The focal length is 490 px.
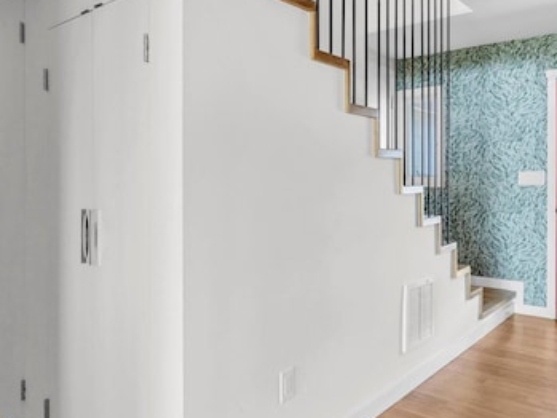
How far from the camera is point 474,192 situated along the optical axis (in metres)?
4.53

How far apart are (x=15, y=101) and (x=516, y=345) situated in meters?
3.54

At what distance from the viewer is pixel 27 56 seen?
2265mm

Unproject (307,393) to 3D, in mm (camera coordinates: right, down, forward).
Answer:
(124, 766, 2044)

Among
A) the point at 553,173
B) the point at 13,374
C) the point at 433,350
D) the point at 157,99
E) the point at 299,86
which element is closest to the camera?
the point at 157,99

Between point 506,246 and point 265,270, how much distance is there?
3316 millimetres

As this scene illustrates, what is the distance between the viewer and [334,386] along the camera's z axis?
2.19m

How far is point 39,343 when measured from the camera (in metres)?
2.18

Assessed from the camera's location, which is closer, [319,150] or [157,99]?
[157,99]

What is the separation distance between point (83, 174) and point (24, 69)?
745 mm

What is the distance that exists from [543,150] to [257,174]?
133 inches

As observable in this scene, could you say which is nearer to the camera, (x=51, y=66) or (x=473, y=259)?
(x=51, y=66)

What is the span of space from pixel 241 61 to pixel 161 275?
2.56 ft

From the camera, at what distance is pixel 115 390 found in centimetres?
182

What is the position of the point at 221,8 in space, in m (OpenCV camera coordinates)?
(-0.19, -0.67, 1.64)

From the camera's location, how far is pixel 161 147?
5.25 ft

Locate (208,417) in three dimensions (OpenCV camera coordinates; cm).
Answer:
(-23, 68, 164)

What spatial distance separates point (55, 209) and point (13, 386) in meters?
1.01

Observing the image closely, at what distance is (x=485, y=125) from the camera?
4461 mm

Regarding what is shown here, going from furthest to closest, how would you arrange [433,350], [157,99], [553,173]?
[553,173], [433,350], [157,99]

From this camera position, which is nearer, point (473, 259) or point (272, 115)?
point (272, 115)

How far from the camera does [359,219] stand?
91.2 inches

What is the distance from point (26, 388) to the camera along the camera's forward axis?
7.51 feet
